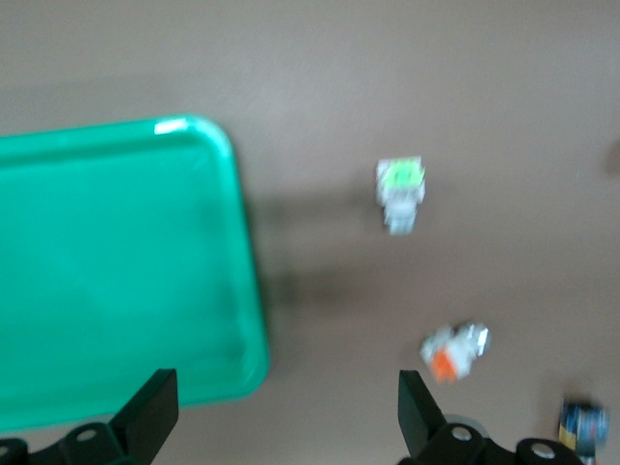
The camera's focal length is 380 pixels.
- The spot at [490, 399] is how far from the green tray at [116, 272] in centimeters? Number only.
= 41.7
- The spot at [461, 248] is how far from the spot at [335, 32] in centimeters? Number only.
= 23.4
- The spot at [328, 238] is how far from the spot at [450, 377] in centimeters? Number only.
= 18.7
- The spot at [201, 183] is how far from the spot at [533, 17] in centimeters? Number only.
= 33.1
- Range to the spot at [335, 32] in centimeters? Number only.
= 32.3
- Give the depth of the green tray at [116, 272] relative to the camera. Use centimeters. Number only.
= 35.7
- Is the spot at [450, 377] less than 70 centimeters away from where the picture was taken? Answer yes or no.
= yes
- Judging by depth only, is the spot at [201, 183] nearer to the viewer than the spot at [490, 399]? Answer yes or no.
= yes
